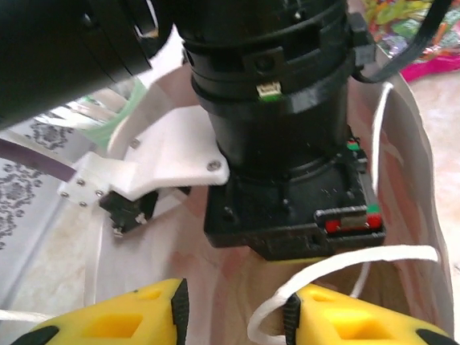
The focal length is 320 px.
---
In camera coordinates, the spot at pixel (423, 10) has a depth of 41.0 centimetres.
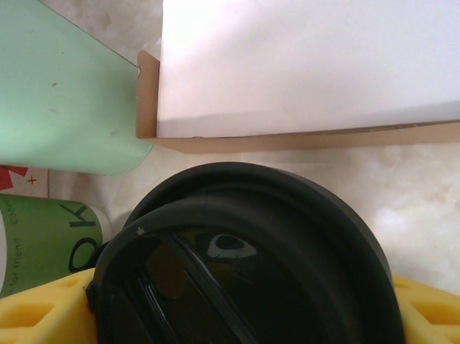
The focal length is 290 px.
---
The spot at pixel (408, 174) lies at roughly 18.0 centimetres from the camera.
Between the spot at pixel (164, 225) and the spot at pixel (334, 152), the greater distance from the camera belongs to the spot at pixel (334, 152).
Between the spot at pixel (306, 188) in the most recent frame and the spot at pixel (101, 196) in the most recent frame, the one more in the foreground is the spot at pixel (306, 188) in the most recent frame.
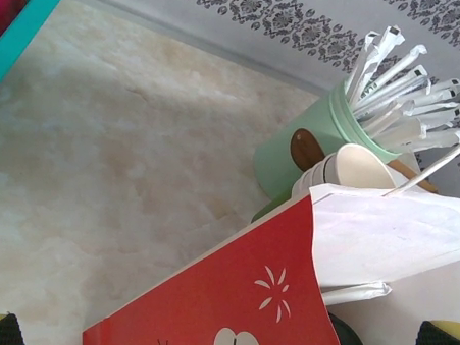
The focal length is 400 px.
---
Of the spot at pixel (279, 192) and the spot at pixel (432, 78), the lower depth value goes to the spot at pixel (279, 192).
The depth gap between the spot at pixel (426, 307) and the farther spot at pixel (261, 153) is 21.8 centimetres.
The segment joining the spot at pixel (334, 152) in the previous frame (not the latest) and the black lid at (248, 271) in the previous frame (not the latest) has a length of 15.2 centimetres.
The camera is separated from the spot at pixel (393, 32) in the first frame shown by 42.4 centimetres.
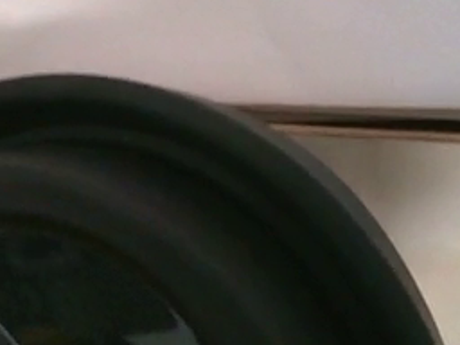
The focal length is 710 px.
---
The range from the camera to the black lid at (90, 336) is 6.9 centimetres.
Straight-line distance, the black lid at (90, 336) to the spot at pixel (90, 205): 1.4 centimetres.
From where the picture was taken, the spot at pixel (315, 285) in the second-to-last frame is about 13.3 centimetres away.
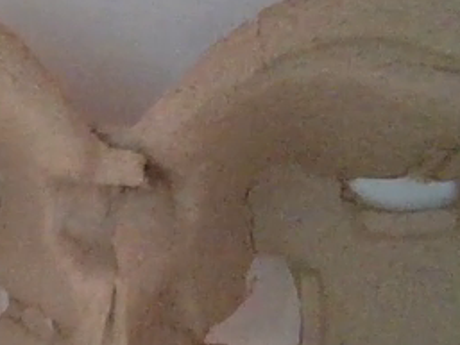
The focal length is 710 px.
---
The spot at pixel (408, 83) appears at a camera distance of 9.7 centimetres.
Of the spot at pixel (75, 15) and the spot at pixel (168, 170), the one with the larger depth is the spot at pixel (75, 15).
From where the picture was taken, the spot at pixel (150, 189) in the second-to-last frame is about 6.9 centimetres away.
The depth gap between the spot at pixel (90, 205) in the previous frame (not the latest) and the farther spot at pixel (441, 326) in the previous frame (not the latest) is 11.1 centimetres.
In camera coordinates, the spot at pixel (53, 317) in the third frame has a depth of 31.2 centimetres.
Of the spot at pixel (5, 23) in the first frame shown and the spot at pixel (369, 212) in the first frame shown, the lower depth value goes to the spot at pixel (5, 23) in the first frame shown.
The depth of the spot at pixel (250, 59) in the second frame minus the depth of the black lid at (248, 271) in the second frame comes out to 11.1 centimetres.
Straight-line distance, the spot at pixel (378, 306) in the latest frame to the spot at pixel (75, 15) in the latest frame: 7.7 centimetres.
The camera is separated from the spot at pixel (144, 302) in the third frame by 23.1 centimetres.
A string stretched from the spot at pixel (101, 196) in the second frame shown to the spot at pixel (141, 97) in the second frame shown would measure 11.9 centimetres.
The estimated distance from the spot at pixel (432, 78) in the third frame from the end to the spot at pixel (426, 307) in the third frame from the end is 60.2 centimetres.
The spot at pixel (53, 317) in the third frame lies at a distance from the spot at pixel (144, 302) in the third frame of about 13.0 centimetres.
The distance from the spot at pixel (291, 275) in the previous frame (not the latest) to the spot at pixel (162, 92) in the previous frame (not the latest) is 2.4 centimetres.
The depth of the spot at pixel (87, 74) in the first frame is 8.2 centimetres.
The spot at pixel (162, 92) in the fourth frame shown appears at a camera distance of 7.7 centimetres.
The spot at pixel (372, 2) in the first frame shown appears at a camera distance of 47.5 centimetres.
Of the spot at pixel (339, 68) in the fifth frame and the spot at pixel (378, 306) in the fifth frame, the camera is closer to the spot at pixel (339, 68) in the fifth frame.
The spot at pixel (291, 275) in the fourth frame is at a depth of 7.1 centimetres.
